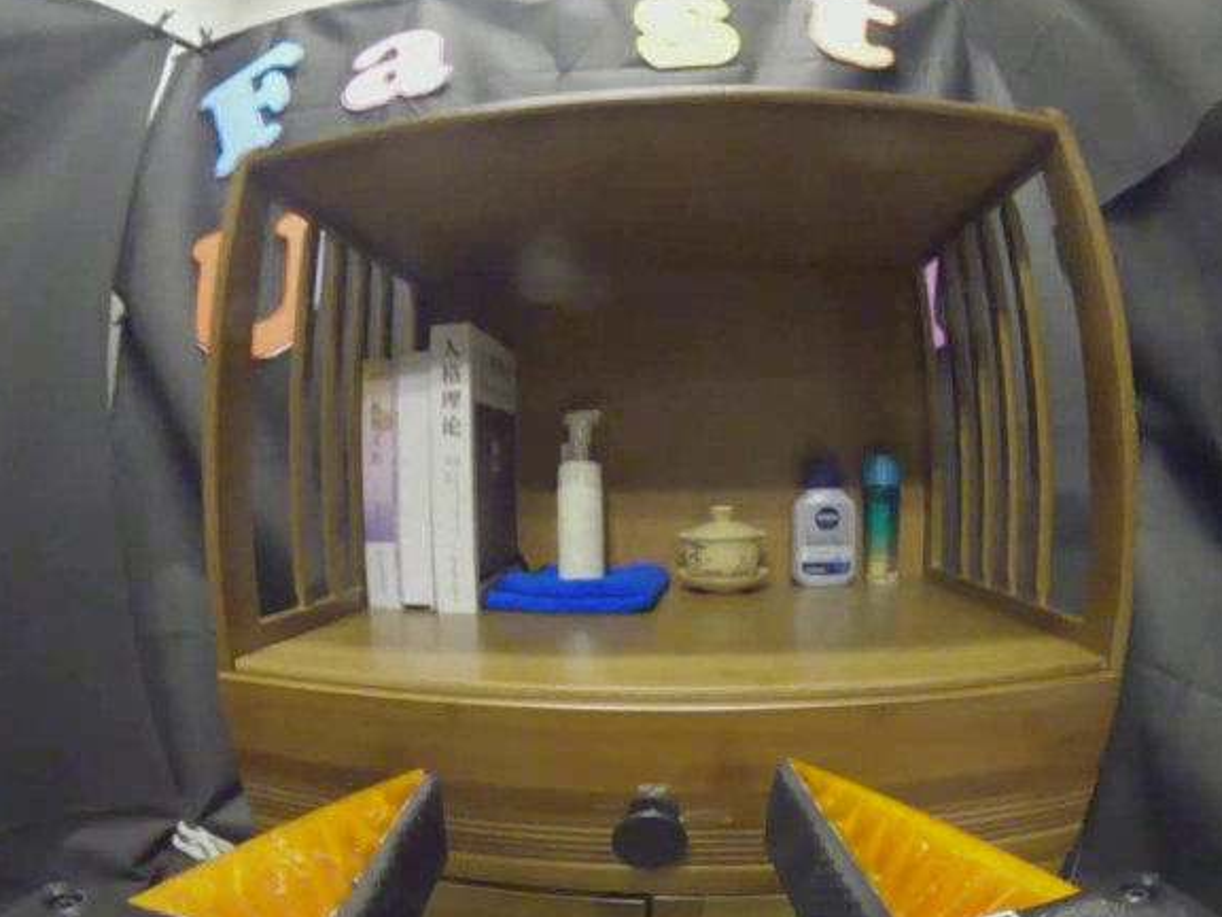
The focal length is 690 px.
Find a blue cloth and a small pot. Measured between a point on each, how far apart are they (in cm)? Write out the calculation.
Blue cloth: at (529, 589), depth ≈ 55.3 cm
Small pot: at (718, 546), depth ≈ 60.2 cm
Gap in the image plane ≈ 16.6 cm
Depth gap = 60.2 - 55.3 = 4.9 cm
Total distance = sqrt(gap in the image plane^2 + depth gap^2) = sqrt(16.6^2 + 4.9^2) = 17.3 cm
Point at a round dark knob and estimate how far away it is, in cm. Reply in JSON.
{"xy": [650, 828], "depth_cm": 29.2}
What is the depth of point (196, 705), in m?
1.058
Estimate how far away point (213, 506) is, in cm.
36.0
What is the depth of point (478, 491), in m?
0.562
